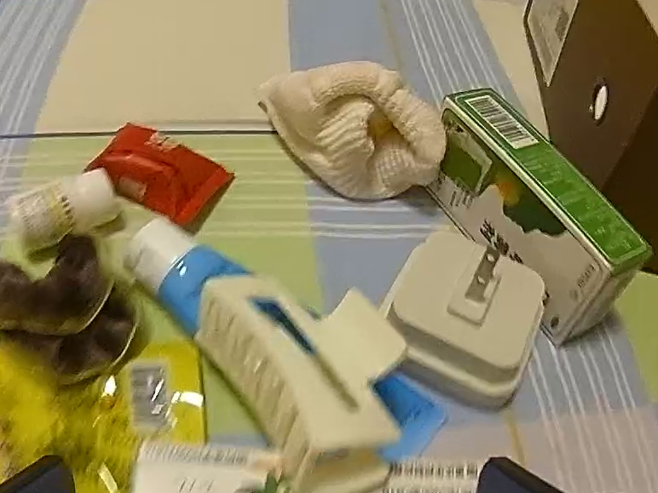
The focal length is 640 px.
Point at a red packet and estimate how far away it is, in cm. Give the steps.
Position in the image: (149, 168)
Opposite edges: (142, 204), (176, 141)
Span in the image = √((176 - 142)² + (204 - 141)²) = 72 px
Actual span ≈ 3.5 cm
Distance = focal length · actual span / span in the image = 640 · 3.5 / 72 = 31.1 cm
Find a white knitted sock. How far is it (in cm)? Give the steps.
Position in the image: (348, 122)
Opposite edges: (300, 71), (419, 184)
Span in the image = √((419 - 300)² + (184 - 71)²) = 164 px
Actual span ≈ 7.9 cm
Distance = focal length · actual span / span in the image = 640 · 7.9 / 164 = 30.8 cm
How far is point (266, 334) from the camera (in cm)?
20.5
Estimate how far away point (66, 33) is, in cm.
38.4
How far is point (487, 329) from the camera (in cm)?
23.9
